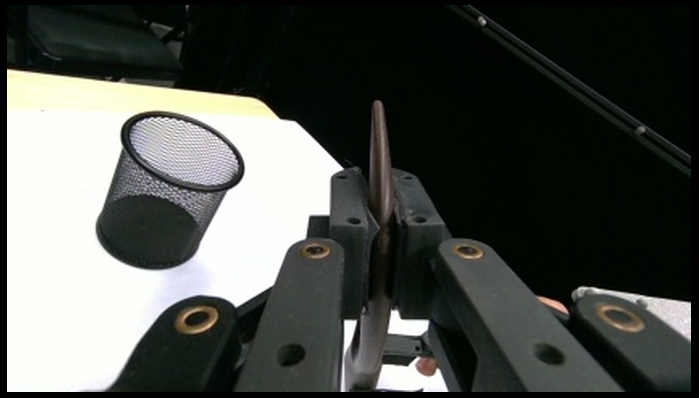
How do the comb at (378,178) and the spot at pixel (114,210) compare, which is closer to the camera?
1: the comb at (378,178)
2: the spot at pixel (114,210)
1
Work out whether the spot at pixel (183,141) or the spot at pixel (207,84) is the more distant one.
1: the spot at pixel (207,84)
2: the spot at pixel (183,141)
1
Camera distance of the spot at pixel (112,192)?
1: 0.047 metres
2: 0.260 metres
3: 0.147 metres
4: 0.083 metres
2
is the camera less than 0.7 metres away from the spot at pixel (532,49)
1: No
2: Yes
1
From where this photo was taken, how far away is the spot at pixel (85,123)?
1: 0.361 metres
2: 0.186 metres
1
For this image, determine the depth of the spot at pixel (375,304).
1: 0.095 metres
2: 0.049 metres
1
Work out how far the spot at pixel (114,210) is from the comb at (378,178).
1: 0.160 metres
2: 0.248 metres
2
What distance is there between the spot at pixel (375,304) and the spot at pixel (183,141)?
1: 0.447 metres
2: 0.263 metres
2
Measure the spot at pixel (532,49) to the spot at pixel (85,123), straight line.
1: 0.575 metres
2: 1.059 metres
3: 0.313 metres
2
